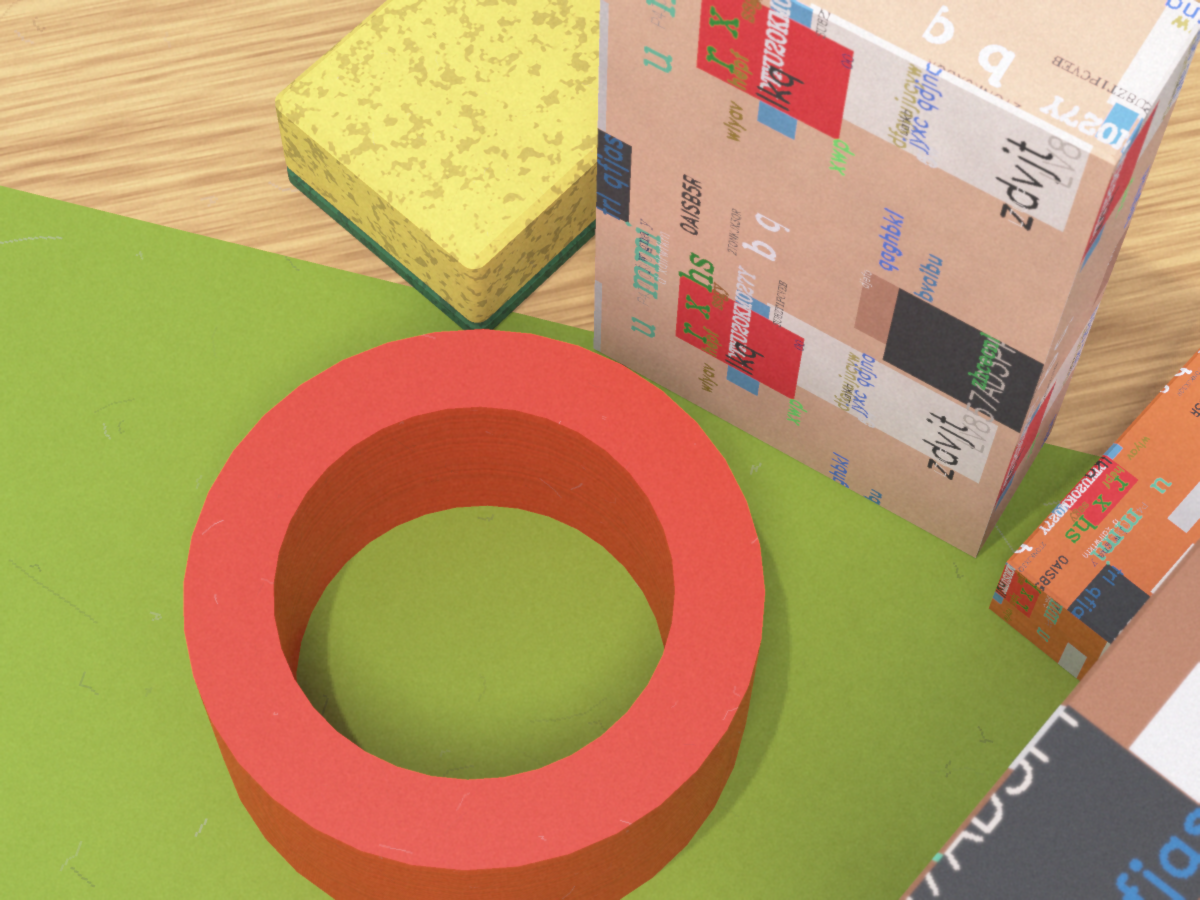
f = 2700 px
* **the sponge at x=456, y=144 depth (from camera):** 22.4 inches
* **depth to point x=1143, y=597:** 21.1 inches
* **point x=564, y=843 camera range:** 19.3 inches
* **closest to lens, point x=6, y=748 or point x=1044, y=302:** Point x=1044, y=302
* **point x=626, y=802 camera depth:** 19.4 inches
